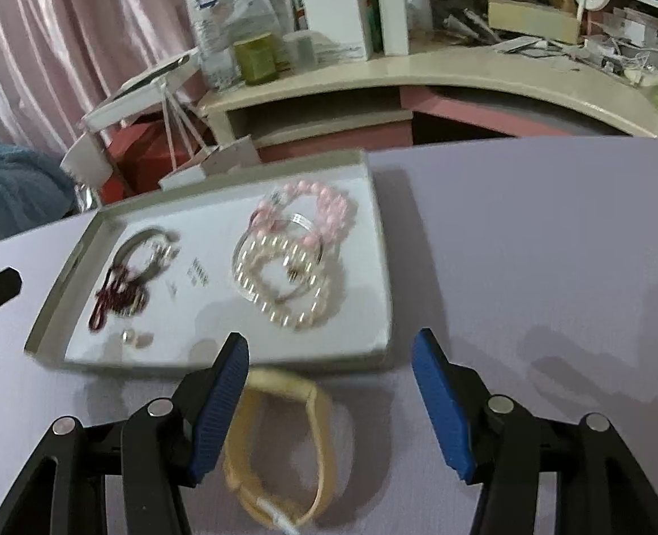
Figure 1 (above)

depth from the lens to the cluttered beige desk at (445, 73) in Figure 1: 20 inches
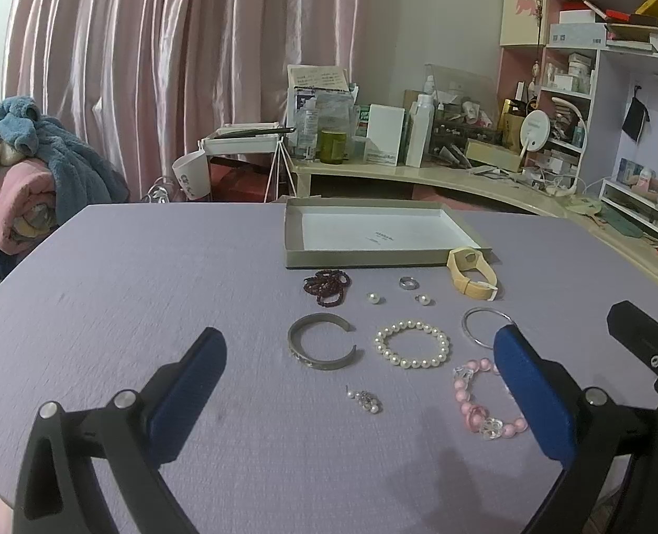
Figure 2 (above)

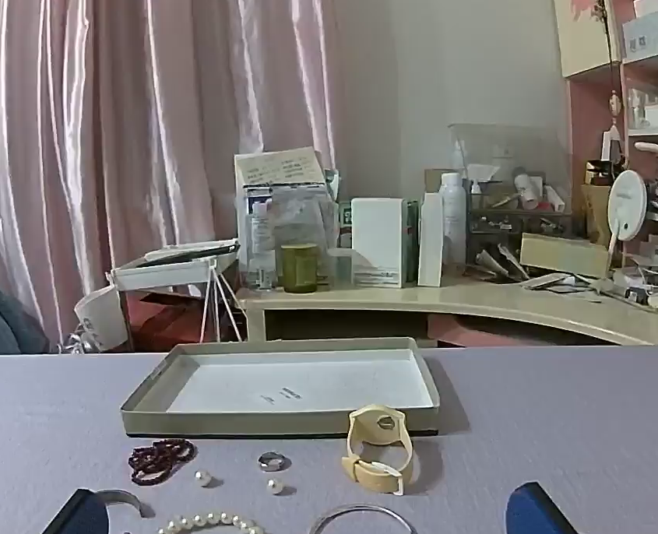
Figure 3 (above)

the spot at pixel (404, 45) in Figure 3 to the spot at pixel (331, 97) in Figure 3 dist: 11 inches
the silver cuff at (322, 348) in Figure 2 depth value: 12 inches
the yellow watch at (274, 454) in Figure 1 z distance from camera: 6 inches
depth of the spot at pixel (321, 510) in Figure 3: 12 inches
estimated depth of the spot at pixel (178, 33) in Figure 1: 28 inches
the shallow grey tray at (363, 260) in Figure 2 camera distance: 16 inches
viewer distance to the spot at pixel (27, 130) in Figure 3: 45 inches
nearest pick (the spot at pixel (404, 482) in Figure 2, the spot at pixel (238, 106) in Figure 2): the spot at pixel (404, 482) in Figure 2
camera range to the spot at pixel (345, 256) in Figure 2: 16 inches
